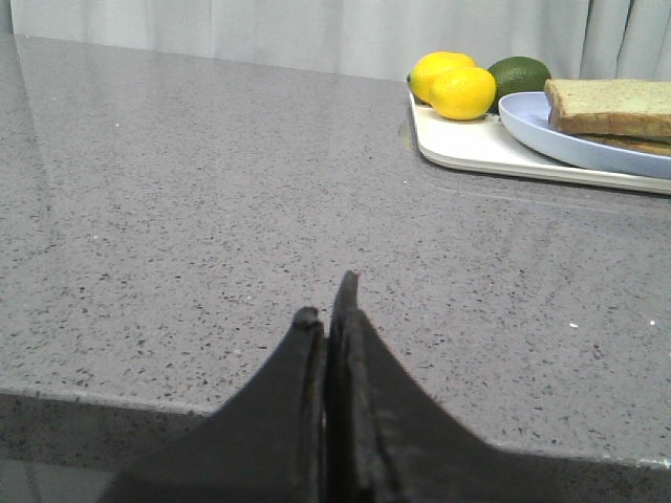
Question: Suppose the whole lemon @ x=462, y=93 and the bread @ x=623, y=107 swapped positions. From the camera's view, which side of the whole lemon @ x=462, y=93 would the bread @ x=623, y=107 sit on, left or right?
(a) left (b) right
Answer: (a)

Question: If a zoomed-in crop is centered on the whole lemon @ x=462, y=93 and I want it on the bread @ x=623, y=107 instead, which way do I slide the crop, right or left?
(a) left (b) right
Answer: (b)

